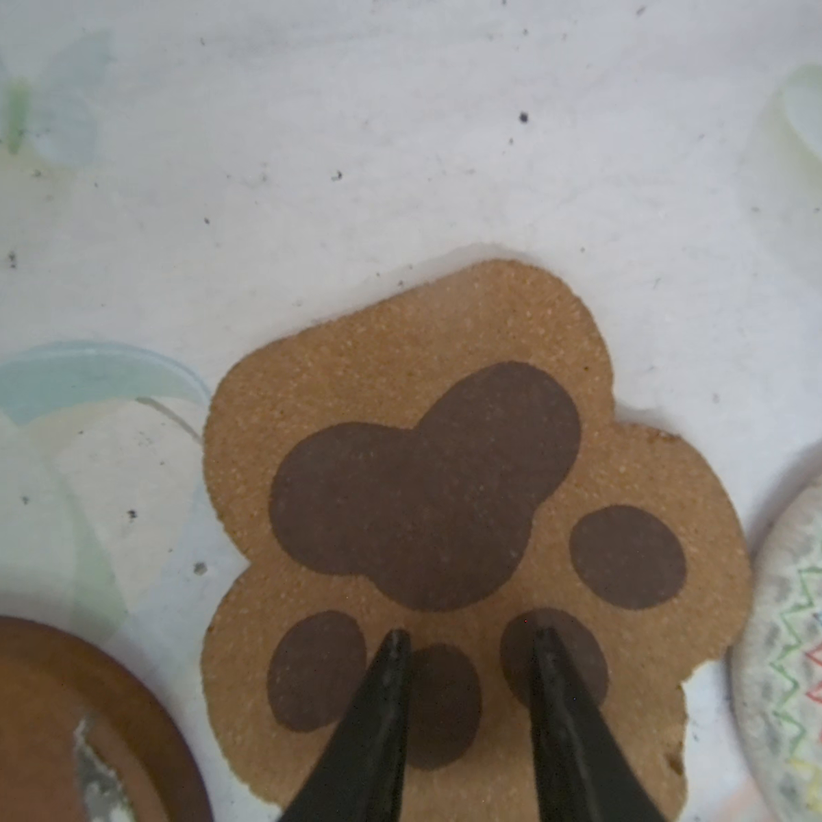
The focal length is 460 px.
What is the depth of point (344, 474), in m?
0.098
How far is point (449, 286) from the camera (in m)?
0.100
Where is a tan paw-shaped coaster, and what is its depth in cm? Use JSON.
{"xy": [436, 463], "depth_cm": 9.8}
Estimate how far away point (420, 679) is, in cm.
9.6
